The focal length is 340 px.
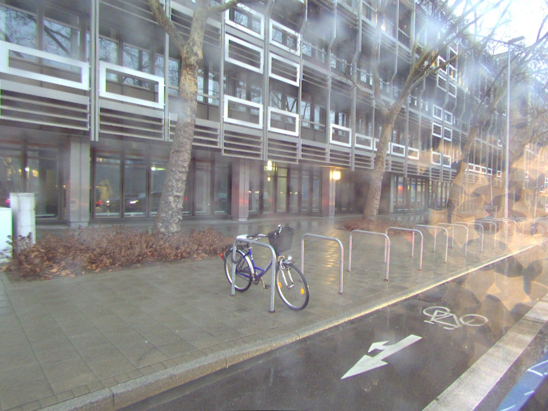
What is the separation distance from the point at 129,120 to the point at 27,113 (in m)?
3.17

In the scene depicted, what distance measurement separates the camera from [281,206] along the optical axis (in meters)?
23.9

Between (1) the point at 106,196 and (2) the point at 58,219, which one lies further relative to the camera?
(1) the point at 106,196

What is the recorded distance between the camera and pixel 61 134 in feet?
38.0

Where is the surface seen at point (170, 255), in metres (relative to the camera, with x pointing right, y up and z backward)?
(-2.14, -0.99, -6.96)

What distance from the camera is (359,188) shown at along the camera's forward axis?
29.0 m

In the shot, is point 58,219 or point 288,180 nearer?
point 58,219

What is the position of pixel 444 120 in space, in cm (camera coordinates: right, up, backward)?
(1560, 754, -3143)

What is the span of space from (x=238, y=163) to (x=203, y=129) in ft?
11.9

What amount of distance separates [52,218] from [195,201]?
25.9 ft

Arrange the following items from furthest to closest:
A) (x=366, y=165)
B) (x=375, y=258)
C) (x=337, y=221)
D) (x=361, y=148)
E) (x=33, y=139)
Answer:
(x=361, y=148), (x=366, y=165), (x=337, y=221), (x=33, y=139), (x=375, y=258)

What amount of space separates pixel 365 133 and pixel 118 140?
691 inches

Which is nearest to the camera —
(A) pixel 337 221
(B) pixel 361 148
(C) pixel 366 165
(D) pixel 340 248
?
(D) pixel 340 248

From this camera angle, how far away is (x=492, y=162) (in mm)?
47307

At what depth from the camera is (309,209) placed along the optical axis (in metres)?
25.1

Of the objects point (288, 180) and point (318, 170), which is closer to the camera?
point (288, 180)

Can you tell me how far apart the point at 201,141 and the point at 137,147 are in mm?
3177

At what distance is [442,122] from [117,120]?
28950 millimetres

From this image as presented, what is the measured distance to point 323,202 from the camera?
22468mm

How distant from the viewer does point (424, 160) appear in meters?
31.0

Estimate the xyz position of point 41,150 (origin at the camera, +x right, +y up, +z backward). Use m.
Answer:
(-10.50, 2.39, -15.10)

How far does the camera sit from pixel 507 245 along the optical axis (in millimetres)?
12006

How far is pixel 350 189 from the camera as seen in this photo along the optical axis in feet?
93.7
